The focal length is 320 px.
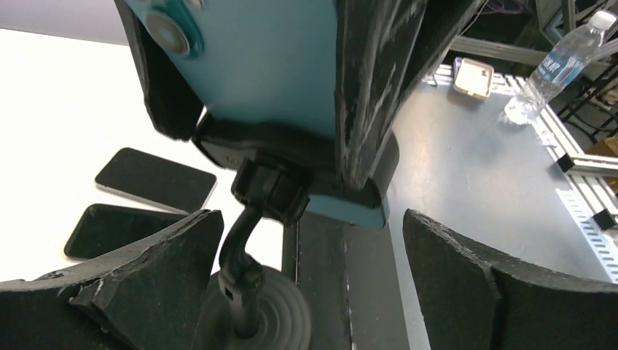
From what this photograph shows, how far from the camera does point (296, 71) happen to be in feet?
0.285

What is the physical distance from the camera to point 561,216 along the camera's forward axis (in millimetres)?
521

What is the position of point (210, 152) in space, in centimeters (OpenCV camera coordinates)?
(-4.4, -1.1, 13.4)

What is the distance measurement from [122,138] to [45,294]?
0.489 metres

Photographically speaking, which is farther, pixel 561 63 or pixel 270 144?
pixel 561 63

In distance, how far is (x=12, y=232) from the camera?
14.22 inches

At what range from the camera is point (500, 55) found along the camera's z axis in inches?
84.41

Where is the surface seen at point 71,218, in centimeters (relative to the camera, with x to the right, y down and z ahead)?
(-29.7, 4.9, 38.3)

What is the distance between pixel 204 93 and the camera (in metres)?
0.118

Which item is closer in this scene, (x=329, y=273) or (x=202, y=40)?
(x=202, y=40)

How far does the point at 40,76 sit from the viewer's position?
0.522m

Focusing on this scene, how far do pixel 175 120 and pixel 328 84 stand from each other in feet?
0.229

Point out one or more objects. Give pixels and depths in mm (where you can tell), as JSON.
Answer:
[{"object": "teal phone", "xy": [256, 65], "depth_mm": 92}, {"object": "water bottle", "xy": [554, 61]}, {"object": "black phone stand", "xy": [243, 256], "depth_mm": 122}]

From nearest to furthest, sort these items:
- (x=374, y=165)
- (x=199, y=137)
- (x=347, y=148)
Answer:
1. (x=347, y=148)
2. (x=374, y=165)
3. (x=199, y=137)

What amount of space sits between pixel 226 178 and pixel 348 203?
368 millimetres

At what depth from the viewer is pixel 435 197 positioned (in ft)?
1.645

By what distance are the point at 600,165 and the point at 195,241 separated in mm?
752

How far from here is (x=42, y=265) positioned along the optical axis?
1.130ft
